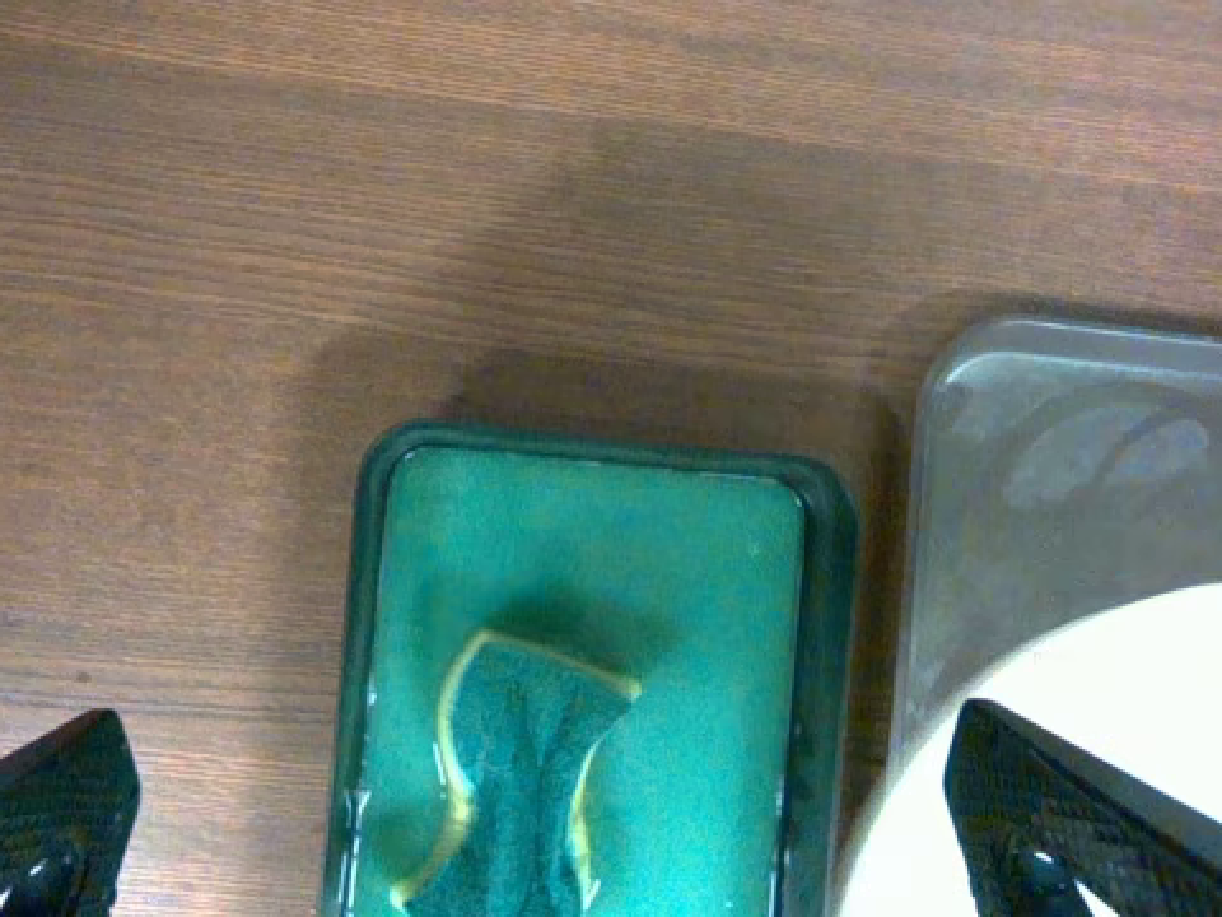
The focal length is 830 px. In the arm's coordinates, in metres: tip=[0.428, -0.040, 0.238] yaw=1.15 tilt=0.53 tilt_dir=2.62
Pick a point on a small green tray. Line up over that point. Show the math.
Small green tray: at (803, 864)
Spot straight below the gripper: (505, 587)
Error right in the image: about 0.119 m
Error up in the image: about -0.107 m
Image right, in the arm's axes = (cos(yaw), sin(yaw)) = (cos(1.15), sin(1.15)) = (0.408, 0.913)
Image up, in the arm's axes = (-sin(yaw), cos(yaw)) = (-0.913, 0.408)
Move = error right * image right + error up * image up = 0.119 * (0.408, 0.913) + (-0.107) * (-0.913, 0.408) = (0.146, 0.065) m
Goal = tip + move = (0.428, -0.040) + (0.146, 0.065) = (0.574, 0.025) m
Length of the move = sqrt(0.146^2 + 0.065^2) = 0.160 m
Lined up before the move (within 0.02 m)? 0.160 >= 0.02, so no
